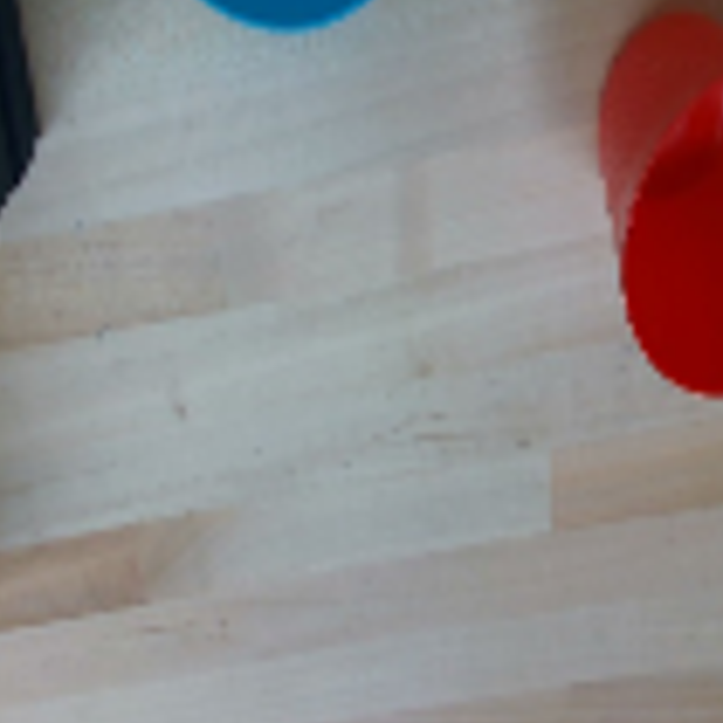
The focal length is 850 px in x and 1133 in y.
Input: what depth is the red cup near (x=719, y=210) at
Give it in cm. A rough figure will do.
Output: 32cm
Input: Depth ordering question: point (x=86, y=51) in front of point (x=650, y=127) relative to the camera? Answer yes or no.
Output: No
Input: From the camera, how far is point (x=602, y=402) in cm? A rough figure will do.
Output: 38cm
